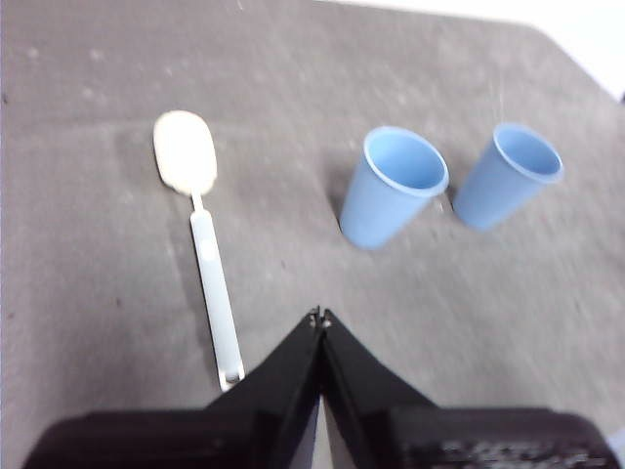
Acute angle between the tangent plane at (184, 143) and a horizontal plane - 26°
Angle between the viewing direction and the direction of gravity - 40°
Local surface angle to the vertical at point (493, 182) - 11°
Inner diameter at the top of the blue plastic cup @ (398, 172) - 7 centimetres
